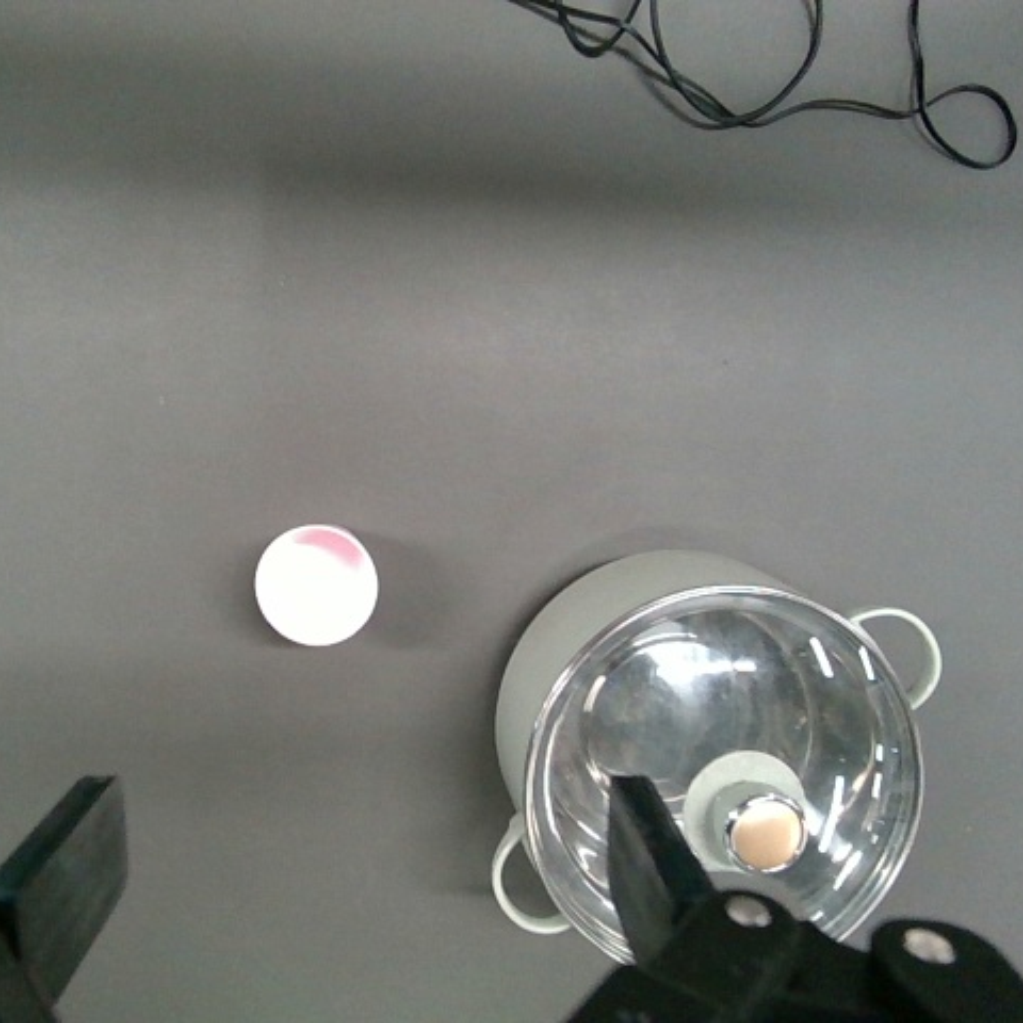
<question>I'm wondering whether the pink cup is less wide than 4cm.</question>
<answer>No.</answer>
<question>Find the depth of the pink cup.</question>
<answer>54.5cm.</answer>
